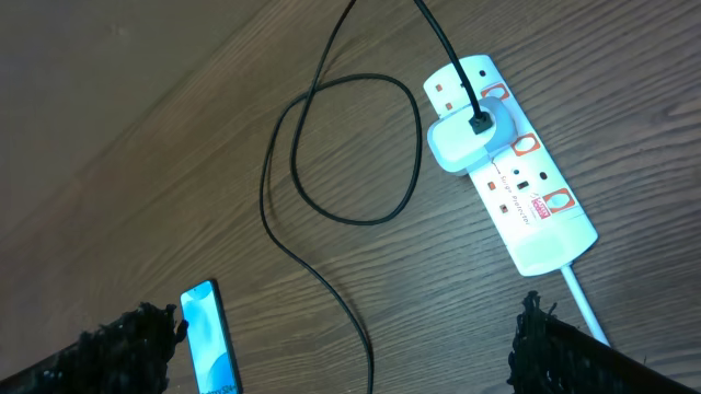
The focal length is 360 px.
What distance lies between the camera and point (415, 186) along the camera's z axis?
37.0 cm

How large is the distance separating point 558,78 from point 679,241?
160 mm

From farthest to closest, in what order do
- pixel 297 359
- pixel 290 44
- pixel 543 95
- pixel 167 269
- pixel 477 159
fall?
pixel 167 269
pixel 290 44
pixel 297 359
pixel 543 95
pixel 477 159

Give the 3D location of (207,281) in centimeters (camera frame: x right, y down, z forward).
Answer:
(-19.5, 12.1, 49.5)

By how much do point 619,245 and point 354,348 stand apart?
0.265 m

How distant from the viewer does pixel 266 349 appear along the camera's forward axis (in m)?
0.442

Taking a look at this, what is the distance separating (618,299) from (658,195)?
3.41 inches

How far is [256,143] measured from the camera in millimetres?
489

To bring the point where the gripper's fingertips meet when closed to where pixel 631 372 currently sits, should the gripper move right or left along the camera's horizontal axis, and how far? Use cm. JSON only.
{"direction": "right", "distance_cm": 4.9}

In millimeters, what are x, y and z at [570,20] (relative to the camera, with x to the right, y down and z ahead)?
(200, -157, 316)

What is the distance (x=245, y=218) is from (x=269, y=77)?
0.197 m

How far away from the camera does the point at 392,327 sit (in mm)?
366

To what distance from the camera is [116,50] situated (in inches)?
19.98

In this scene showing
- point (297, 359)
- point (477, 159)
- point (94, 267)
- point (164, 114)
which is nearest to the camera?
point (477, 159)

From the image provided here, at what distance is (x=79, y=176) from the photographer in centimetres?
72.6

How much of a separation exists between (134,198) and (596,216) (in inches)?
26.25

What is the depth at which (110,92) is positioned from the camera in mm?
571

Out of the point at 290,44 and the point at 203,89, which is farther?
the point at 203,89

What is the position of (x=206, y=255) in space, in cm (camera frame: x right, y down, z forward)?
(-20.4, 8.8, 51.3)

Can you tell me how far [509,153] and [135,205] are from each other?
59.9 centimetres

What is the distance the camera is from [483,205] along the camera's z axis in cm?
33.5

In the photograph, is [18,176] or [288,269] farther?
[18,176]

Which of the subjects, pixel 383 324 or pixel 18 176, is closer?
pixel 383 324

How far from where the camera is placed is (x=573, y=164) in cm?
30.3

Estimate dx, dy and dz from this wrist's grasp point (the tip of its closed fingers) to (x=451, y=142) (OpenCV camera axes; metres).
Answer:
(0.088, -0.079, 0.204)

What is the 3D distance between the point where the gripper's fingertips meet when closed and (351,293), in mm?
308

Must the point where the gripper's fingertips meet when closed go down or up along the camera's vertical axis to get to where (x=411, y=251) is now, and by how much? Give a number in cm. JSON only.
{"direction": "down", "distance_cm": 2.3}
